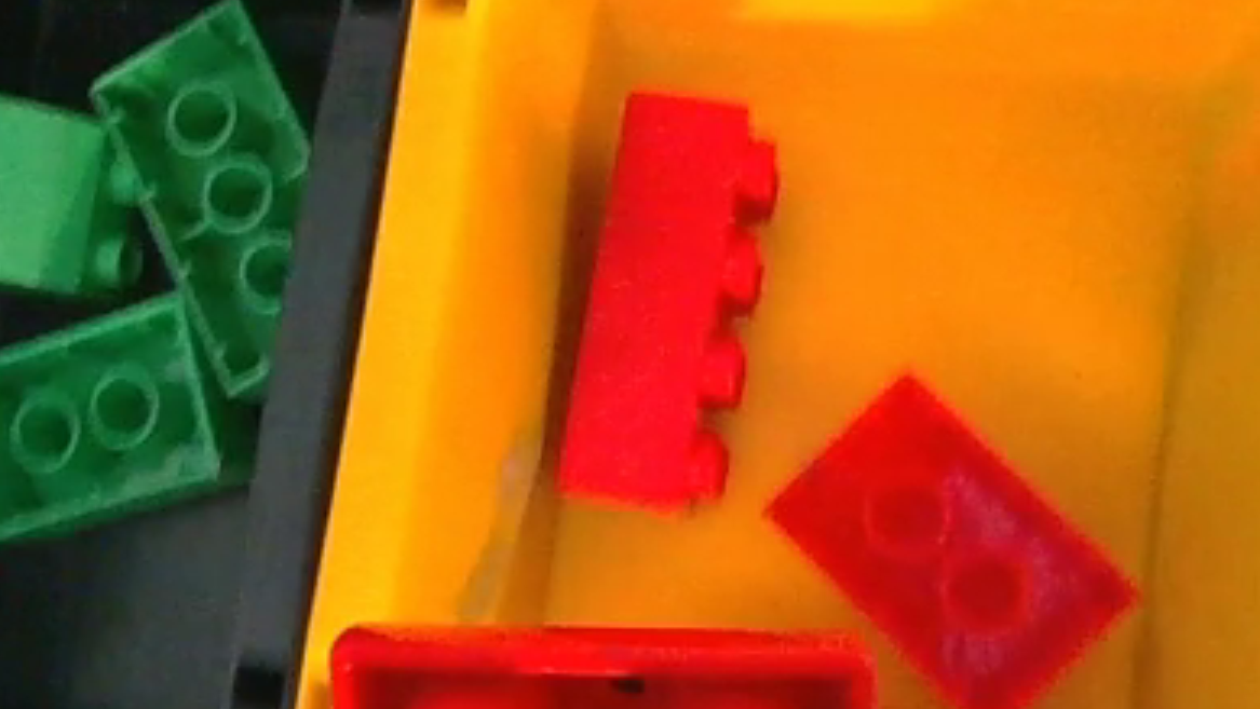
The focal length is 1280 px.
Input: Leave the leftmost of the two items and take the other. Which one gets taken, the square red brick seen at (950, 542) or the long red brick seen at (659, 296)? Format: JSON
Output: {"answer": "the square red brick"}
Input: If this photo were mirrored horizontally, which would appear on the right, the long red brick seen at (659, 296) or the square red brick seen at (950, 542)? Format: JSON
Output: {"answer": "the long red brick"}
